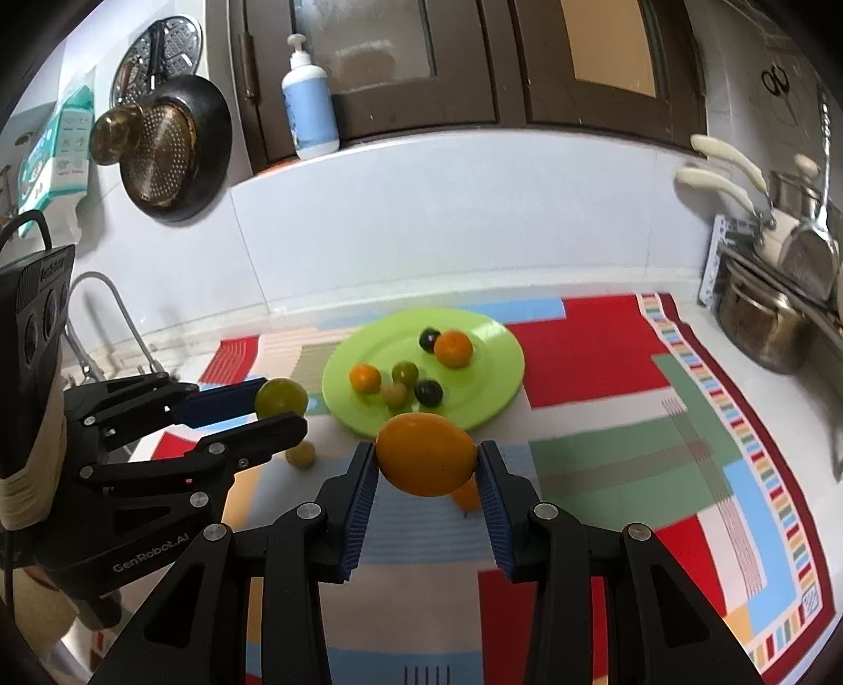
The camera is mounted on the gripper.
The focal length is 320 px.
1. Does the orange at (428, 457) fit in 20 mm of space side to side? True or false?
False.
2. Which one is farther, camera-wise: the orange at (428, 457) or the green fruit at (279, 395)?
The green fruit.
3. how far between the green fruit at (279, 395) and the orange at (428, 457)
Around 86 mm.
